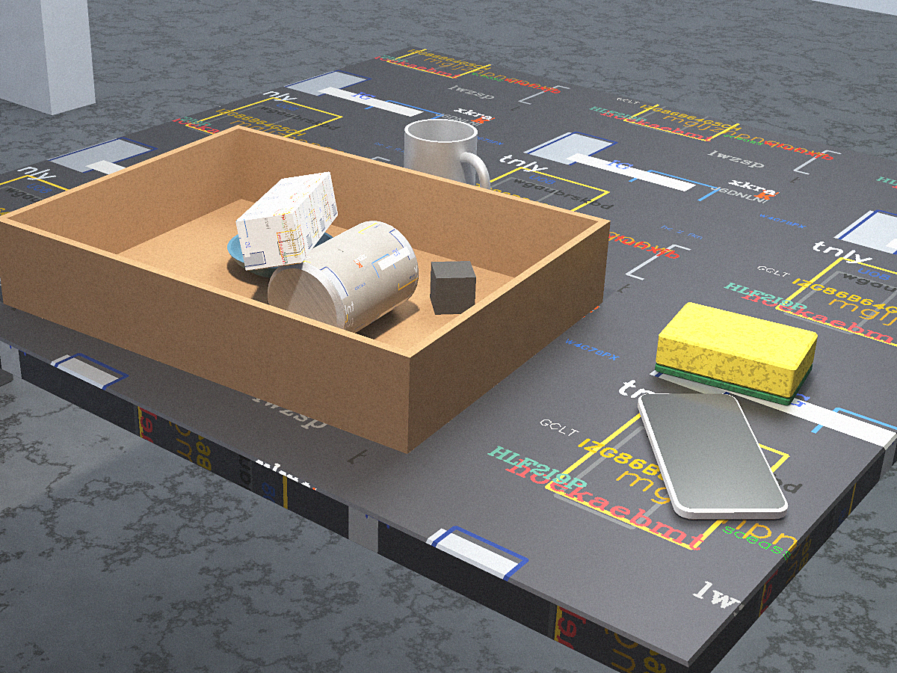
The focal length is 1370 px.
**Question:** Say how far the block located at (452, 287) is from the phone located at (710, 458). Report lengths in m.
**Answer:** 0.284

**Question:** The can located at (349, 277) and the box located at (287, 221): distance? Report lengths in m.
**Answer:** 0.064

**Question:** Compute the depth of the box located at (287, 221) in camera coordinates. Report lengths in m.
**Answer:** 1.019

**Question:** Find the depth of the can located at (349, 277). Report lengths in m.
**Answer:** 1.042

